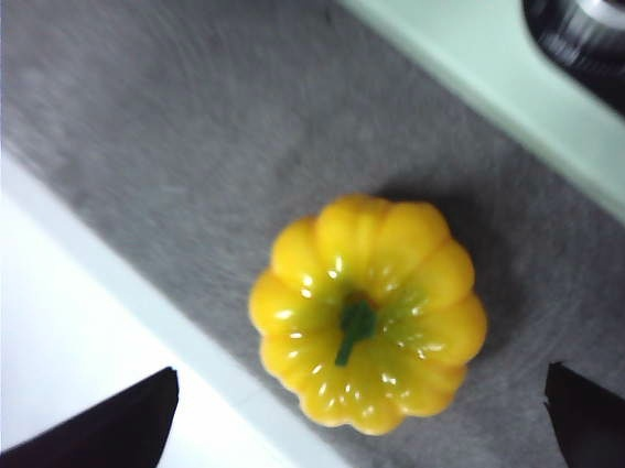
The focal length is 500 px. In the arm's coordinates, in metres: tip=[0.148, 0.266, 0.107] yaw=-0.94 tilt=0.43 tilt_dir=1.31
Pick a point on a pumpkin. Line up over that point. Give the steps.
Pumpkin: at (366, 312)
Where the gripper would land: (400, 347)
Error right in the picture: about -0.011 m
Error up in the picture: about 0.012 m
Picture right, in the arm's axes = (cos(yaw), sin(yaw)) = (cos(-0.94), sin(-0.94)) = (0.590, -0.808)
Picture up, in the arm's axes = (-sin(yaw), cos(yaw)) = (0.808, 0.590)
Move = error right * picture right + error up * picture up = -0.011 * (0.590, -0.808) + 0.012 * (0.808, 0.590) = (0.003, 0.016) m
Goal = tip + move = (0.148, 0.266) + (0.003, 0.016) = (0.151, 0.282) m
Distance to move = sqrt(0.003^2 + 0.016^2) = 0.016 m
Lined up already (within 0.02 m)? 0.016 < 0.02, so yes
